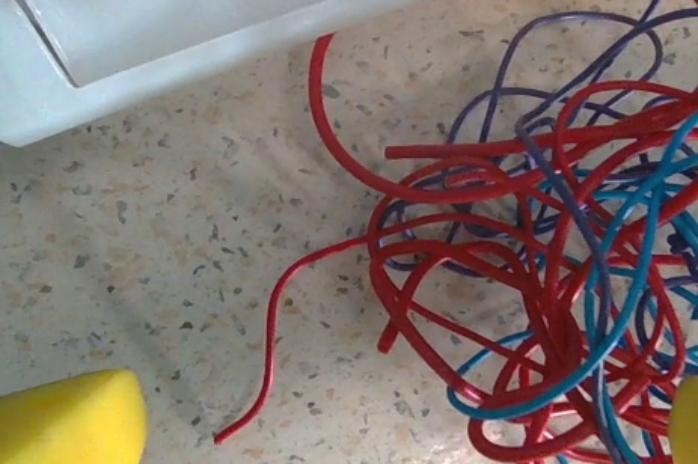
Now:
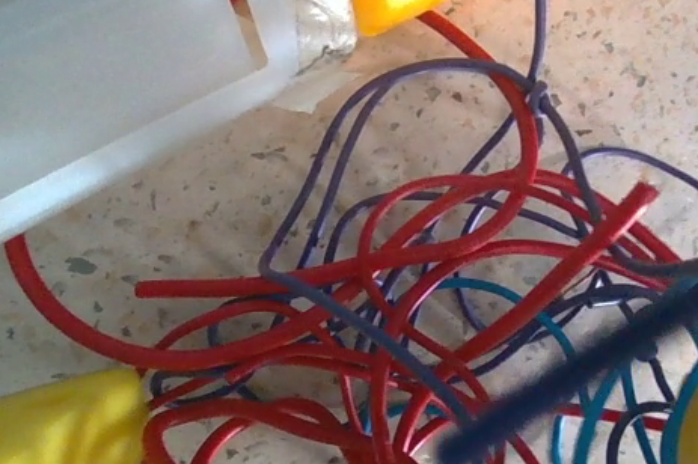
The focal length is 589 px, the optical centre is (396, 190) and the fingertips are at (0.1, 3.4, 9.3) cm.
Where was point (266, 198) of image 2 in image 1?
[465, 66]
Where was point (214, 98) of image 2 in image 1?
out of view
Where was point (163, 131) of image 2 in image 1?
out of view
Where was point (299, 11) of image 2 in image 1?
out of view
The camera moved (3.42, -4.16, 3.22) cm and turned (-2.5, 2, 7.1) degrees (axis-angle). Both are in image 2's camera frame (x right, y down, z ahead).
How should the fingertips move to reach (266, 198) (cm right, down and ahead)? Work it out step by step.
Same point in image 1: (465, 66)
Lens distortion: small
Without the rotation = (465, 66) rotated by (2.5, -2, -7.1) degrees = (427, 33)
Shift in y = 33 − 198 = -165 px
Pixels from centre = 33 − 190 = -157 px
Depth = (focal length × move down − pixels from centre × move ahead) / shift = (589 × (-4.16) − (-157) × 3.22) / (-165) = (-2450.24 − (-505.54)) / (-165) = -1944.7 / (-165) = 11.8 cm
Right of the camera = (x − centre x) × depth / focal length = (266 − 396) × 11.8 / 589 = -2.6 cm
Down from the camera = (y − centre y) × depth / focal length = (198 − 190) × 11.8 / 589 = 0.2 cm
Offset = (right, down, depth) − fingertips = (-2.6, 0.2, 11.8) − (0.1, 3.4, 9.3) = (-2.7, -3.2, 2.5) cm
Would the fingertips close on that exact spot? no
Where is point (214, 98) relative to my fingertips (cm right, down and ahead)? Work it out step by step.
Same point in image 1: out of view, so can't triangulate
Depth ≈ 8.3 cm
Right of the camera = (x − centre x) × depth / focal length = (214 − 396) × 8.3 / 589 = -2.6 cm
Down from the camera = (y − centre y) × depth / focal length = (98 − 190) × 8.3 / 589 = -1.3 cm
Offset = (right, down, depth) − fingertips = (-2.6, -1.3, 8.3) − (0.1, 3.4, 9.3) = (-2.7, -4.7, -1.0) cm
Would the fingertips close on that exact spot? no
